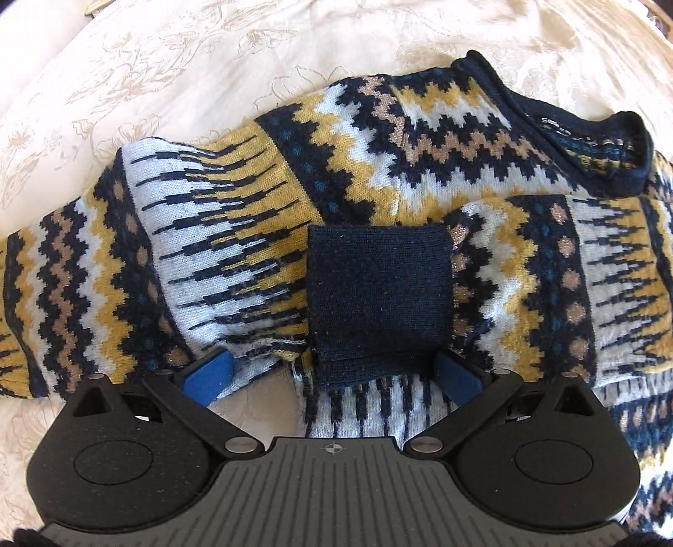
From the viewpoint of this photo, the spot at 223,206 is 135 millimeters away.
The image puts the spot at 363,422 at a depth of 116 millimeters.
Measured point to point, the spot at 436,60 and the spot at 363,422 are 228 millimeters apart.
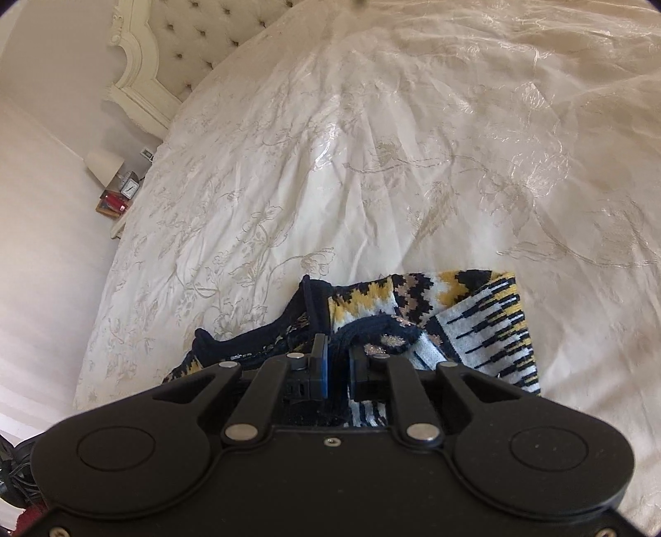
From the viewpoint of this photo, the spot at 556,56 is 222 millimeters away.
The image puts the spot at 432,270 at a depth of 227 millimeters.
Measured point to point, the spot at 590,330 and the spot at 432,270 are 127 millimeters apart.
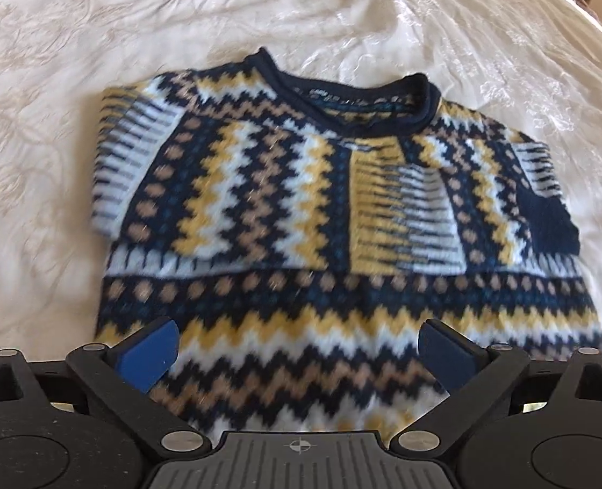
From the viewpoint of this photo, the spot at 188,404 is 192 millimeters away.
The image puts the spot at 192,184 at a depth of 268 millimeters.
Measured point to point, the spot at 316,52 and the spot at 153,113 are 199 millimeters apart.
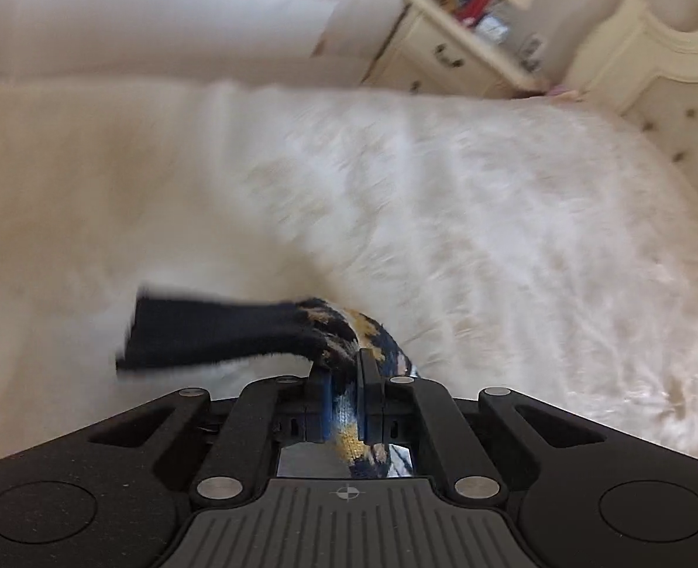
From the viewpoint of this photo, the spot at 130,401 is 162 millimeters away.
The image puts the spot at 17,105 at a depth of 187 millimeters.
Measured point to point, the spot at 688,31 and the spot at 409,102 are 1409 millimeters apart.
